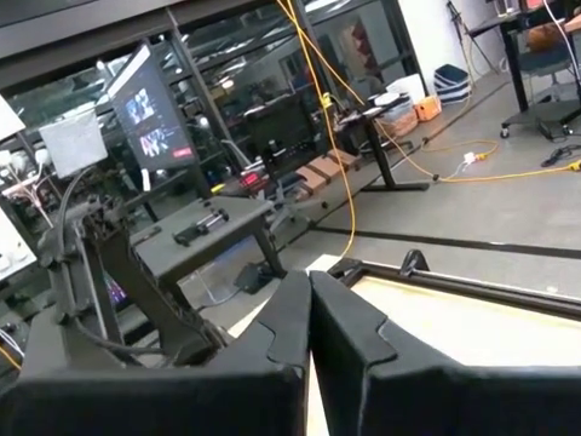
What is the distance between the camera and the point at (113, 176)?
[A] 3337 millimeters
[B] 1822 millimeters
[A]
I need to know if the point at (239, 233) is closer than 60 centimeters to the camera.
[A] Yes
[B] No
[B]
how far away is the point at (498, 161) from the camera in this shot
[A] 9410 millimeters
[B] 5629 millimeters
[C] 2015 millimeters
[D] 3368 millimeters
[D]
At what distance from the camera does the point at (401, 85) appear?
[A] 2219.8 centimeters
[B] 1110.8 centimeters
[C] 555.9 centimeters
[C]
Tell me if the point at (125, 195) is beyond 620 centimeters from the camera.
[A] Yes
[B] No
[B]
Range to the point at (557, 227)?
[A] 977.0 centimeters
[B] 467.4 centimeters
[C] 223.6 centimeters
[C]
